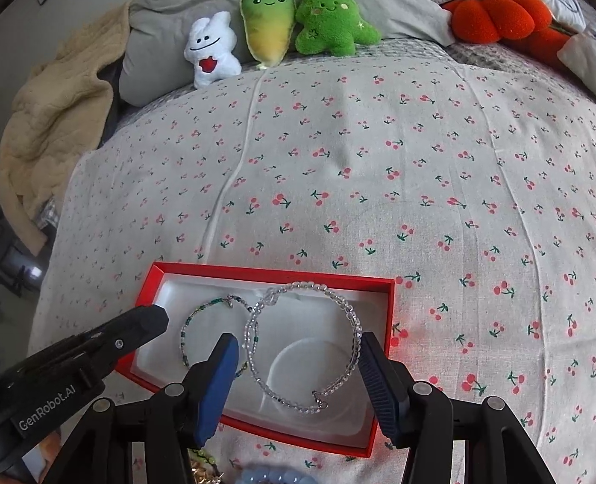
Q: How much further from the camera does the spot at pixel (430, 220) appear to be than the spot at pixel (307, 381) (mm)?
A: 58mm
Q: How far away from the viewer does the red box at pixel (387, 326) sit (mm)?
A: 119mm
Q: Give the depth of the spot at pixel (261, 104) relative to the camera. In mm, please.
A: 319mm
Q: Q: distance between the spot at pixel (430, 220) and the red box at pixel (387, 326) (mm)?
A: 110mm
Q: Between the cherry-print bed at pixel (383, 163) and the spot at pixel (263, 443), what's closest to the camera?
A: the spot at pixel (263, 443)
